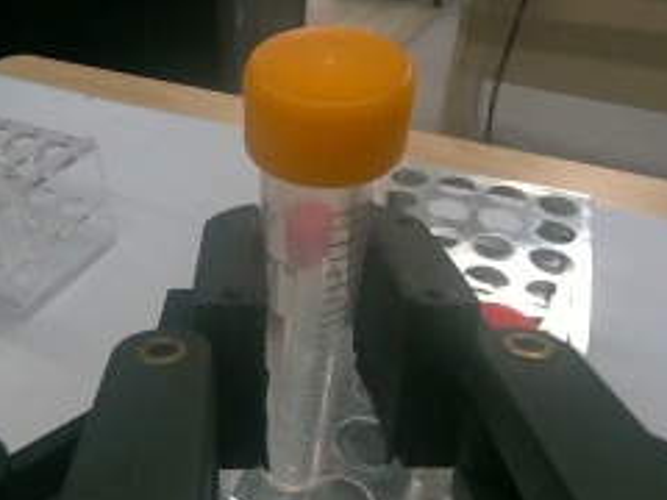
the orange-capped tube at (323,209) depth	0.08 m
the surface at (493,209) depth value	0.29 m
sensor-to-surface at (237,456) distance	0.08 m
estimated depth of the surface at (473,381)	0.08 m
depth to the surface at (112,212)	0.40 m
